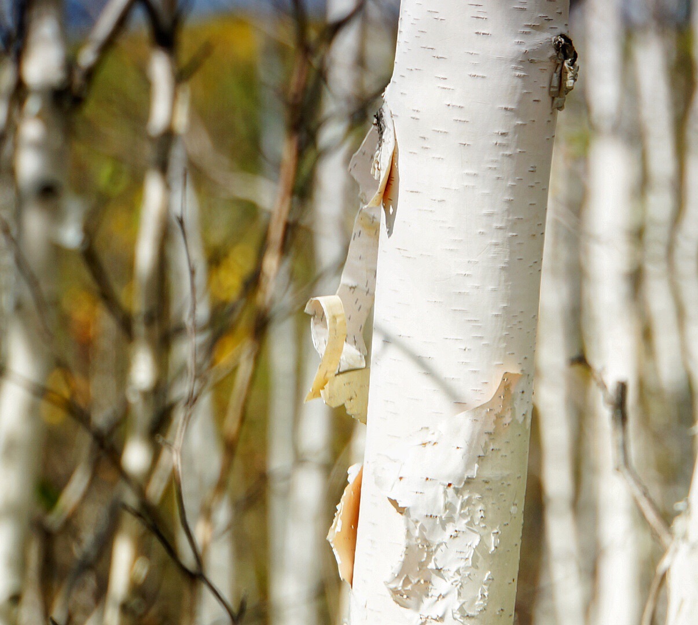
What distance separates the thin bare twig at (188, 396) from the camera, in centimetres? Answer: 77.3 centimetres
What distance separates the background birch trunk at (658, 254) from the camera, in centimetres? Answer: 239.7 centimetres
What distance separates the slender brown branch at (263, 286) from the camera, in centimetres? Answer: 107.9 centimetres
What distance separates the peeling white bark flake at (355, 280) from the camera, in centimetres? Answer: 67.8 centimetres
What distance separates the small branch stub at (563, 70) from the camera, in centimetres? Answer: 59.8 centimetres
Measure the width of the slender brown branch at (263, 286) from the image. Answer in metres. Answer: 0.016 metres
